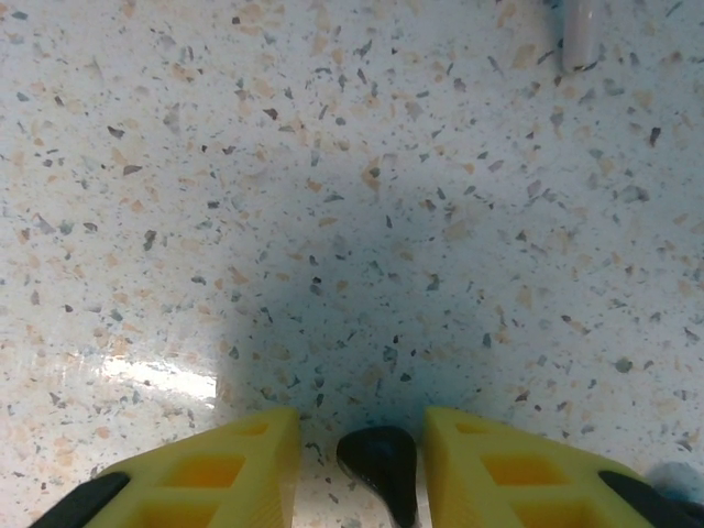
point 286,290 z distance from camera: 9.0 cm
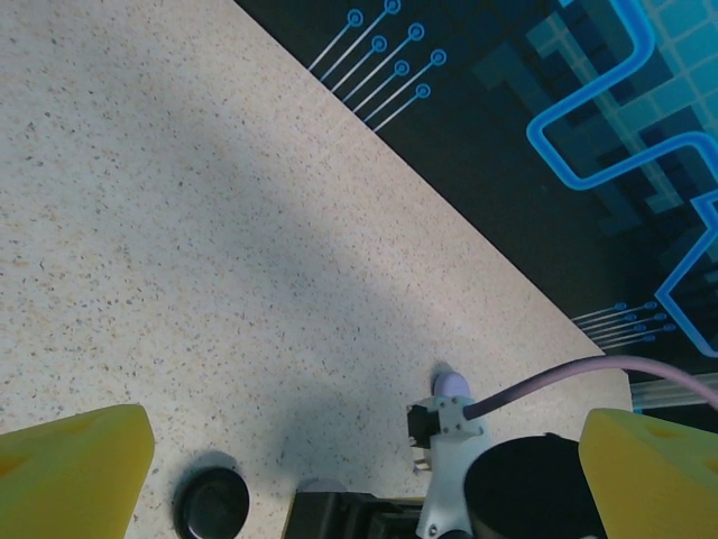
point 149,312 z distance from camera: 31.0 cm
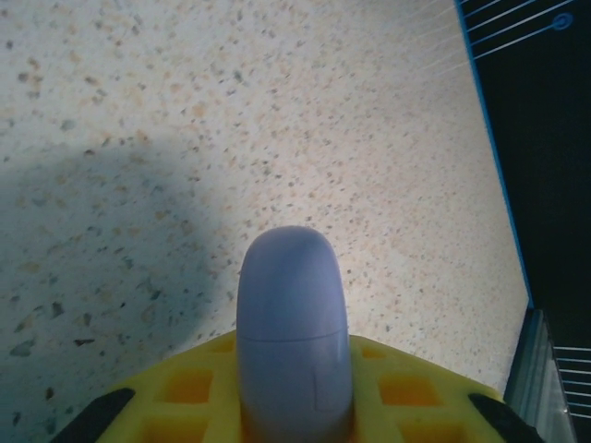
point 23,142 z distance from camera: 8.4 cm
